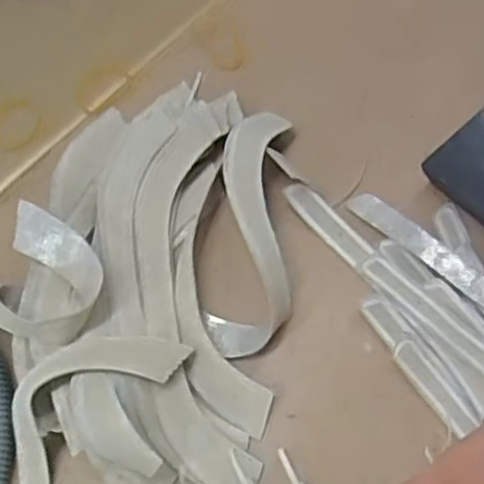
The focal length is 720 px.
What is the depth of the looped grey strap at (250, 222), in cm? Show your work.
Opposite edges: (247, 115), (247, 359)
Real size ≈ 15.3 cm
Apparent size = 359 − 115 = 244 px
Depth = focal length × real size / apparent size = 720 × 15.3 / 244 = 45.1 cm
